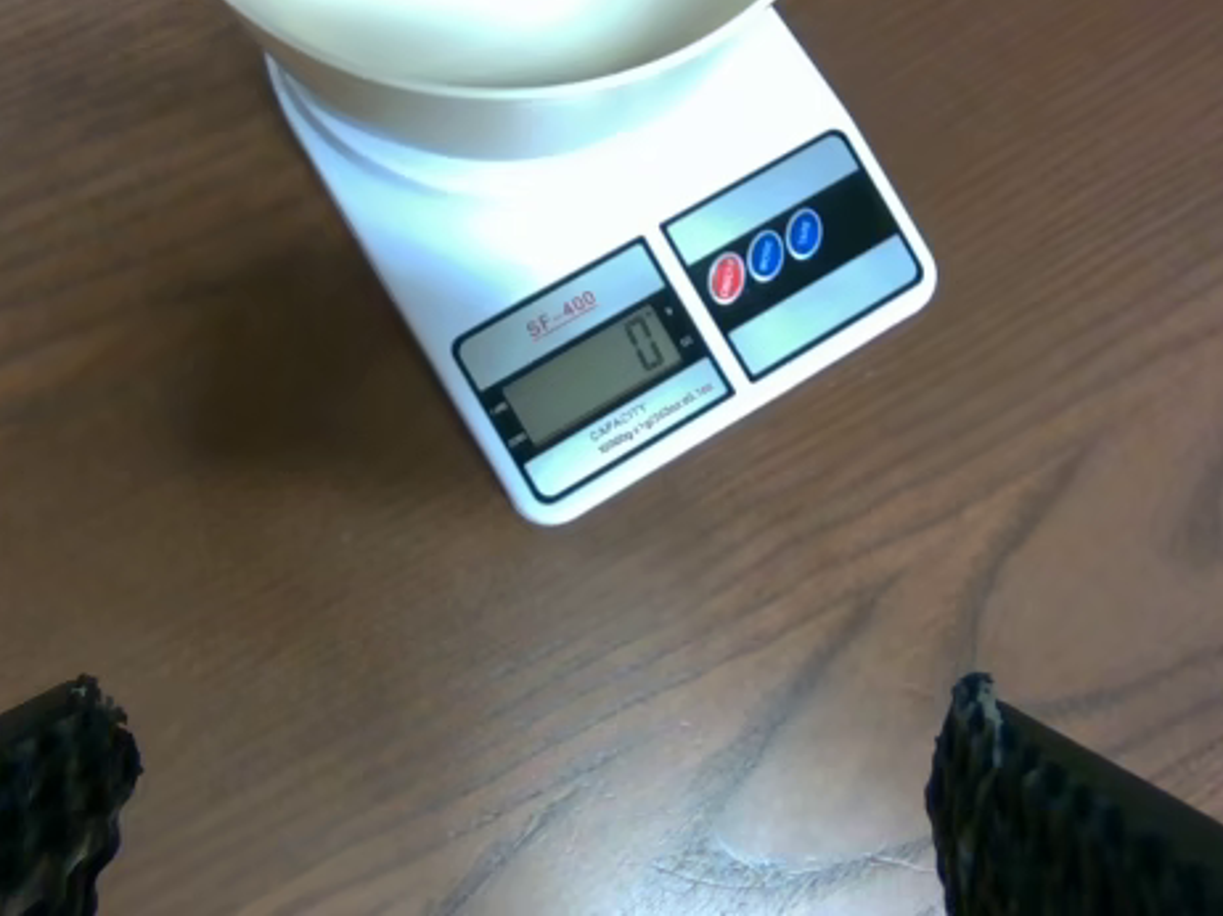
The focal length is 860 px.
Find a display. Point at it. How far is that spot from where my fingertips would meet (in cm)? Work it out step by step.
Where the fingertips would meet: pixel (531, 745), depth ≈ 9.5 cm
Display: pixel (623, 358), depth ≈ 25.4 cm
Ahead = object depth - fingertip depth = 25.4 - 9.5 = 15.9 cm
Right of the fingertips ≈ 2.6 cm
Down from the fingertips ≈ -5.8 cm
Distance = √(ahead² + right² + down²) = √(15.9² + 2.6² + (-5.8)²) = 17.1 cm
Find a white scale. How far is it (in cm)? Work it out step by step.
Pixel: (634, 279)
Edge pixels: (399, 307), (809, 64)
Apparent size = √((809 - 399)² + (307 - 64)²) = 477 px
Physical size ≈ 15.0 cm
Depth = focal length × physical size / apparent size = 860 × 15.0 / 477 = 27.0 cm
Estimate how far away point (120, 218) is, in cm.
27.4
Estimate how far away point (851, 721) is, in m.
0.254
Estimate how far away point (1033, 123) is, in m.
0.294
